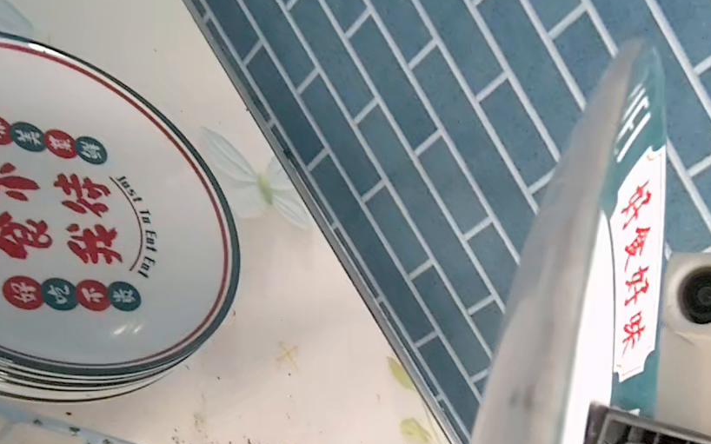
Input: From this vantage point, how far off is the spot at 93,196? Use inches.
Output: The camera is 15.6 inches from the spot at 93,196.
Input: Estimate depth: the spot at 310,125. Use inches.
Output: I'd estimate 26.4 inches.
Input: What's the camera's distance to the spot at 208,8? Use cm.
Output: About 71.9 centimetres.
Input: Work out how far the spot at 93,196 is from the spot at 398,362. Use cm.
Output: About 29.3 centimetres.
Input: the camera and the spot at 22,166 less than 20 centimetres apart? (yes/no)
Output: no
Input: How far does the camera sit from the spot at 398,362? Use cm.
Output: Around 56.1 centimetres.
